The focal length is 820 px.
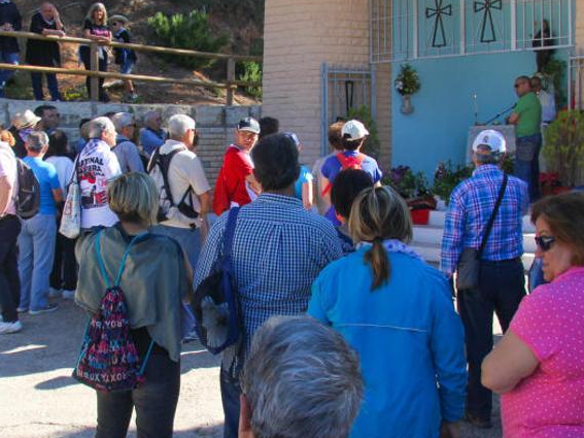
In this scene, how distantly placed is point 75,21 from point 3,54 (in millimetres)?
6705

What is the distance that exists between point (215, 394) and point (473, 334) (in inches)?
72.0

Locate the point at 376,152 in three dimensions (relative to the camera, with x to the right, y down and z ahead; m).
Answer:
(1.15, -0.91, 11.33)

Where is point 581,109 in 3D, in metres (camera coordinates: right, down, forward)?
(3.37, -1.28, 9.85)

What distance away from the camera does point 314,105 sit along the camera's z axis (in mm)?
11201

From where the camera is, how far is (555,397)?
2754mm

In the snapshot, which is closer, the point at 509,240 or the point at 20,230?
the point at 509,240

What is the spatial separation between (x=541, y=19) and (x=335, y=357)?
958 centimetres

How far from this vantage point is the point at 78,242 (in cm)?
541

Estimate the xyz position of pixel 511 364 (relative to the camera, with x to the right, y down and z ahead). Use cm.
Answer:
(72, 48, 276)

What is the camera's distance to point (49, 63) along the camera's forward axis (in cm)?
1277

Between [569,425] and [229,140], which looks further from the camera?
[229,140]

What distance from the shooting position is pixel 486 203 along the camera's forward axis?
188 inches

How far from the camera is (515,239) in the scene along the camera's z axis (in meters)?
4.86

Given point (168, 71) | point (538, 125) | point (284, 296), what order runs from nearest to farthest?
point (284, 296)
point (538, 125)
point (168, 71)

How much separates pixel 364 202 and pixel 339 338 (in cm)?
147

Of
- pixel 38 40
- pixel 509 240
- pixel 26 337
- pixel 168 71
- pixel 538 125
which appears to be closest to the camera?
pixel 509 240

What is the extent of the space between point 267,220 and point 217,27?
1726cm

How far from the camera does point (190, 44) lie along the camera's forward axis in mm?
17901

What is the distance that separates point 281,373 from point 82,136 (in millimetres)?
6892

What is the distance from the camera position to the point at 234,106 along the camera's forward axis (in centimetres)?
1303

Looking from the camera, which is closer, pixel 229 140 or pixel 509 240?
pixel 509 240

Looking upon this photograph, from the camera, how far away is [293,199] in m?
3.74
